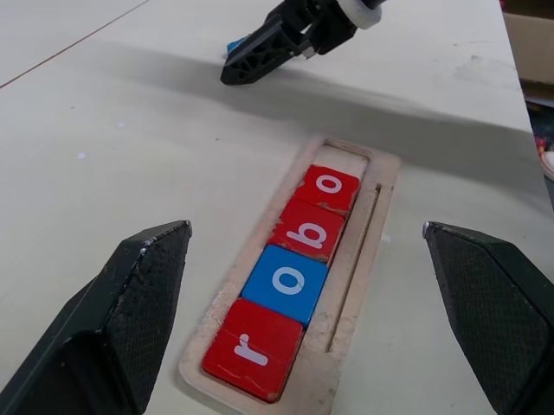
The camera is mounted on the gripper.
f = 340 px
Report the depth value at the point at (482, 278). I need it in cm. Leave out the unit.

7.3

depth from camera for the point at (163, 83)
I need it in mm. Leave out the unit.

251

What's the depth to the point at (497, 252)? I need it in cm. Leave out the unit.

7.2

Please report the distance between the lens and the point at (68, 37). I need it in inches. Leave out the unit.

10.6

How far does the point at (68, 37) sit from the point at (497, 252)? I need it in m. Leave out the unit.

0.324

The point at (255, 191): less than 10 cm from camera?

No

